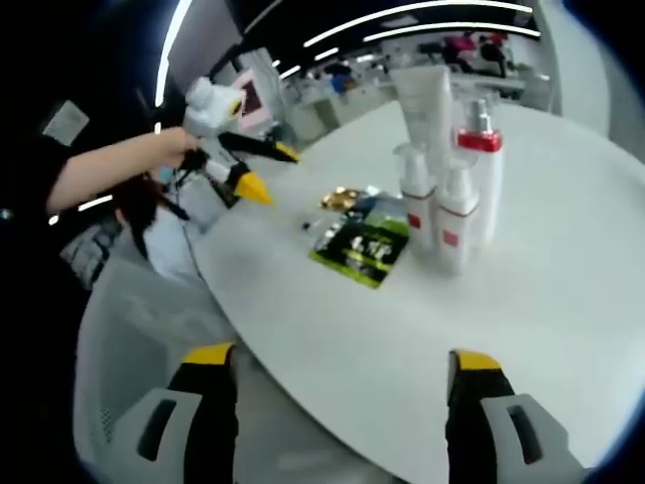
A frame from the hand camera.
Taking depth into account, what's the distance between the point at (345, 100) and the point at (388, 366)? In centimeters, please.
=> Measured in 3D, the distance from the point at (345, 100) to the point at (388, 366) is 309.8 centimeters.
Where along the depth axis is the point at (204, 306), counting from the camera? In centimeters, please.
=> From where the picture was taken, the point at (204, 306) is about 31.8 centimeters away.
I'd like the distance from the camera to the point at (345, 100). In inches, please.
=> The distance between the lens and the point at (345, 100) is 93.4 inches.
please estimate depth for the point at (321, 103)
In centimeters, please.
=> Measured from the camera, the point at (321, 103) is 274.6 centimeters away.
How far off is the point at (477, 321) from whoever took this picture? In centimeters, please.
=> The estimated depth of the point at (477, 321) from the camera is 15.6 centimeters.
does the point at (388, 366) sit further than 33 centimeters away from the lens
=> No
